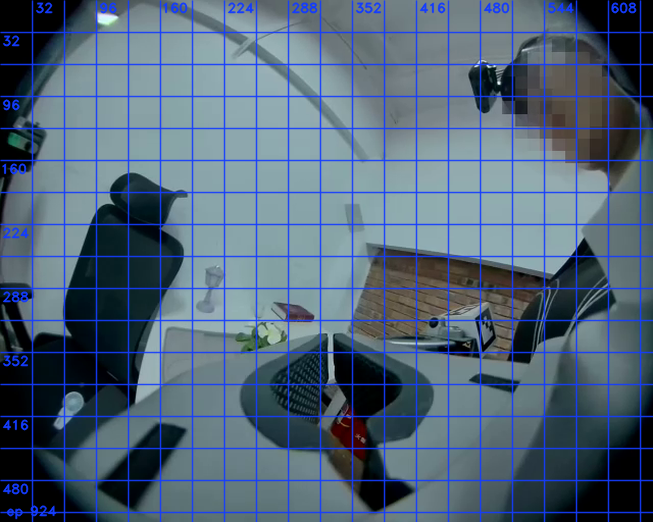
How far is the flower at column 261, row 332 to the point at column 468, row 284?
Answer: The distance is about 106.8 cm.
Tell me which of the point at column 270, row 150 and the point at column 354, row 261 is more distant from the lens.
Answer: The point at column 354, row 261 is further away.
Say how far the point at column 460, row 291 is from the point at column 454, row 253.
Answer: Looks like 23.8 cm.
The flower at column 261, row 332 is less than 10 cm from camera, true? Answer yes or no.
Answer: no
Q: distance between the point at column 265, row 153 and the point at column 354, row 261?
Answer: Looks like 87.7 cm.
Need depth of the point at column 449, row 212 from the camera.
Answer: Somewhere near 79.4 cm.
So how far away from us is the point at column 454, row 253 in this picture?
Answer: About 72.1 cm.
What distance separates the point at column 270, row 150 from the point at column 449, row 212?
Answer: I'd say 111.3 cm.
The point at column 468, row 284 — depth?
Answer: The point at column 468, row 284 sits about 71.5 cm away.
